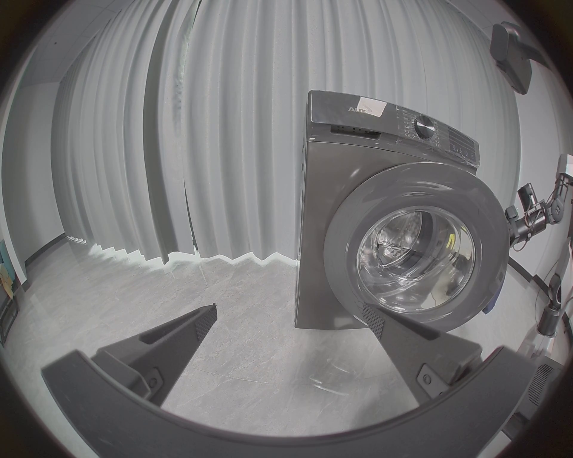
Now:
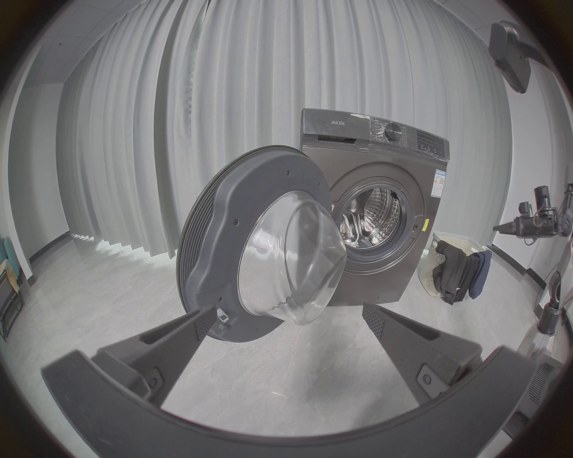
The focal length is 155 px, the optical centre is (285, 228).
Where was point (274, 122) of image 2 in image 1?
[274, 116]
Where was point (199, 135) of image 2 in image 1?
[190, 132]
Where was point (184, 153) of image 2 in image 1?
[174, 152]
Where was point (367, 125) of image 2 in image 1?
[394, 116]
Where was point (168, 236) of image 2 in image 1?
[160, 241]
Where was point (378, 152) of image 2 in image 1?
[407, 152]
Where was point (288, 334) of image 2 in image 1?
[288, 364]
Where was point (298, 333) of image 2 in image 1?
[300, 362]
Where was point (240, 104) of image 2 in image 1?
[235, 96]
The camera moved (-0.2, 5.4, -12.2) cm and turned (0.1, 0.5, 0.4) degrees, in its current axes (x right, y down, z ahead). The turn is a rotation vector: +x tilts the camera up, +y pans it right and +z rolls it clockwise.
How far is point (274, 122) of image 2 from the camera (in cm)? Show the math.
Match in image 1: (274, 116)
Lens distortion: too large to triangulate
Depth by eye ≈ 87.2 cm
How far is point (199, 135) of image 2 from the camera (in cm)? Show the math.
Match in image 1: (190, 132)
Lens distortion: too large to triangulate
Depth by eye ≈ 87.5 cm
